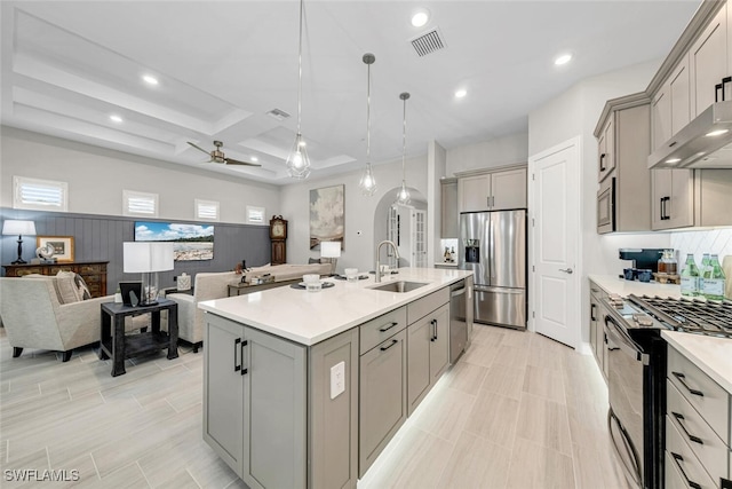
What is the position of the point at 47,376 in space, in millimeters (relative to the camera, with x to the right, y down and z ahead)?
(-3006, 1241, 2426)

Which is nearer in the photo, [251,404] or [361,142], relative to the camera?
[251,404]

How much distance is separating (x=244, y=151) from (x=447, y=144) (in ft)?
13.9

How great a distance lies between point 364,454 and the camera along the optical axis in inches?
50.6

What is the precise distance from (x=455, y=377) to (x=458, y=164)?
4047 mm

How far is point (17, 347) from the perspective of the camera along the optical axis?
9.18 feet

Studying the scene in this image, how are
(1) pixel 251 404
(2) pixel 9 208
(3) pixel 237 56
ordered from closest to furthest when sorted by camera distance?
(1) pixel 251 404 → (3) pixel 237 56 → (2) pixel 9 208

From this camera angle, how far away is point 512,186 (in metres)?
3.98

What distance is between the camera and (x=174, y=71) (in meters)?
2.88

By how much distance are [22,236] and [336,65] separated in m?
5.64

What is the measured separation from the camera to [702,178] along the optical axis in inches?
62.5

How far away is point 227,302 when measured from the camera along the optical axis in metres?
1.56

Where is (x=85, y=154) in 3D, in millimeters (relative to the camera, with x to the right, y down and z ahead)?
(-5240, -1686, 4797)

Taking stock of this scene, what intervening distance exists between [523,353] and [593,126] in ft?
8.88

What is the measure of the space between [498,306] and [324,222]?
4.85 meters

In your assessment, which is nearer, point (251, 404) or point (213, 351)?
point (251, 404)

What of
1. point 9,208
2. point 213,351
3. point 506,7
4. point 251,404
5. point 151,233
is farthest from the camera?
point 151,233

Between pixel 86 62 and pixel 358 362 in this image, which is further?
pixel 86 62

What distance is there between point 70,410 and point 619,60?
5.87m

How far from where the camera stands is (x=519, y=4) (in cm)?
204

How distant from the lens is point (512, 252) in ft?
12.6

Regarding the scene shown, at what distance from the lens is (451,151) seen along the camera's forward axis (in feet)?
17.2

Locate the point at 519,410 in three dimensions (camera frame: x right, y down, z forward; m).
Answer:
(1.18, 1.27, 1.97)
